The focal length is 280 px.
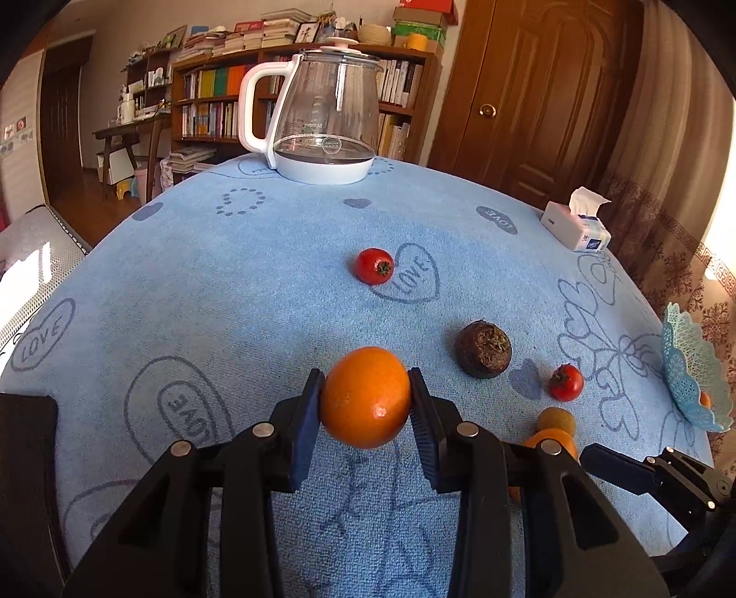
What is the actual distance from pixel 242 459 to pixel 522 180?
142.6cm

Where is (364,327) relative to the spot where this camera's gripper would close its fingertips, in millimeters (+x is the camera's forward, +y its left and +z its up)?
(54, 0, 19)

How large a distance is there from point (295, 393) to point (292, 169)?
0.991 feet

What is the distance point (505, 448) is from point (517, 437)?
91mm

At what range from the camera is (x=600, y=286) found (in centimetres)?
30.1

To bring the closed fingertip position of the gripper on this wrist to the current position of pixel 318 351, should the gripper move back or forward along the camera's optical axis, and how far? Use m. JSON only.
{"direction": "forward", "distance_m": 0.034}

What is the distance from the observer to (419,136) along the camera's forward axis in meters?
1.07

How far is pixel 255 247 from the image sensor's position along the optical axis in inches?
8.68

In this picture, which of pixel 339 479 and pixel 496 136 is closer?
pixel 339 479

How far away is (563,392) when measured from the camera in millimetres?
157

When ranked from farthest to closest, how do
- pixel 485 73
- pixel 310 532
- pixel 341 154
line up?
pixel 485 73
pixel 341 154
pixel 310 532

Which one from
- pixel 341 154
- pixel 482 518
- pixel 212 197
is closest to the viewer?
pixel 482 518

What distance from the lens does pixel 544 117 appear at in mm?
869

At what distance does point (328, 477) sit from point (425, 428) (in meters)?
0.06

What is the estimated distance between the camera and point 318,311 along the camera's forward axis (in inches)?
7.38

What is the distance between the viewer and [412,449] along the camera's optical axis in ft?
0.43

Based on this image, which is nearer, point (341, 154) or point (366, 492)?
point (366, 492)

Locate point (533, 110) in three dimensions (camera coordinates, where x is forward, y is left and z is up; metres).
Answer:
(0.876, -0.750, 0.861)

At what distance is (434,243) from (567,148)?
4.076 feet

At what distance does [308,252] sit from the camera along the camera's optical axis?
23.0 cm

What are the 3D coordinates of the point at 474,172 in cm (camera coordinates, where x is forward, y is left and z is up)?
(116.5, -51.8, 62.0)

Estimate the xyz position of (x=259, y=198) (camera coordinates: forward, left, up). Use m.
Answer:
(0.280, 0.116, 0.115)

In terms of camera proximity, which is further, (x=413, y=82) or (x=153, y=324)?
(x=413, y=82)

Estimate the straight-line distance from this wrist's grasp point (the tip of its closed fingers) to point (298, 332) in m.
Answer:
0.06

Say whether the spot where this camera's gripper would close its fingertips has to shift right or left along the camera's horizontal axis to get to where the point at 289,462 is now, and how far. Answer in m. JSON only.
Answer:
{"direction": "left", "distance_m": 0.021}

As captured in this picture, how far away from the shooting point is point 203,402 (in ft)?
0.41

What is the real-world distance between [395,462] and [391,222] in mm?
235
